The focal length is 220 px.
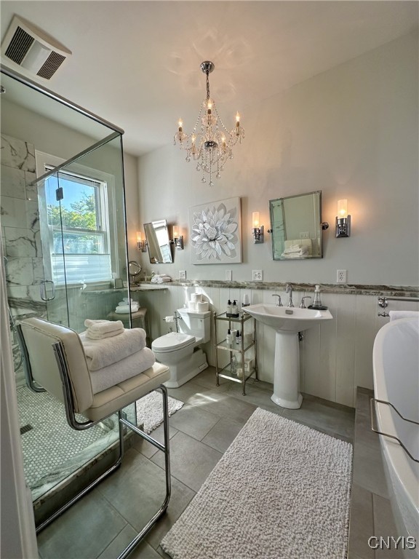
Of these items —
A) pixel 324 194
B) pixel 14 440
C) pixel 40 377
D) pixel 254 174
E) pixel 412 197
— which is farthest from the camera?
pixel 254 174

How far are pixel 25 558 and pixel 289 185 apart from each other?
93.7 inches

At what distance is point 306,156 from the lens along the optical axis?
73.7 inches

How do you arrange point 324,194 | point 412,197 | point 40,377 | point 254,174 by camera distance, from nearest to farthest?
point 40,377 < point 412,197 < point 324,194 < point 254,174

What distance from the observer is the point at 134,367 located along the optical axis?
3.33ft

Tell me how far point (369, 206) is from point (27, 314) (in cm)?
288

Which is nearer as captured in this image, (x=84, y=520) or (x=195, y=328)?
(x=84, y=520)

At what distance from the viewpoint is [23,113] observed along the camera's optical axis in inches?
67.9

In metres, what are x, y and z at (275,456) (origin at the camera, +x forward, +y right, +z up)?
(1.40, 0.43, -1.15)

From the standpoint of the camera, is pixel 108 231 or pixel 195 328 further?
pixel 195 328

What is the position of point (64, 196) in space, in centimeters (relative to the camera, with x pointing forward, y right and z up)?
(189, -127, 72)

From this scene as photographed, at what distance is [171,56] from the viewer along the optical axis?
157 centimetres

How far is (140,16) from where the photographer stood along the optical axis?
1316 millimetres

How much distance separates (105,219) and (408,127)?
92.3 inches

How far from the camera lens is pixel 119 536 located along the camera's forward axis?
1.01 meters

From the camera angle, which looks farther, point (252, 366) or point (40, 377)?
point (252, 366)

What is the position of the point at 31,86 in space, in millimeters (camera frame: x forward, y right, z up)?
(1107, -915, 993)

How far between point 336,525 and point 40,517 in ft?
4.70

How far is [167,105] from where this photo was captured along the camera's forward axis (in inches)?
81.5

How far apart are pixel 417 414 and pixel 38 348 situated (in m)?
2.14

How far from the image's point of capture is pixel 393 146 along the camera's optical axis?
1.55 m

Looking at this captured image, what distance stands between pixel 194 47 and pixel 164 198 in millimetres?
1524

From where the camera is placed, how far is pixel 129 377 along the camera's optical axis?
1.00 meters
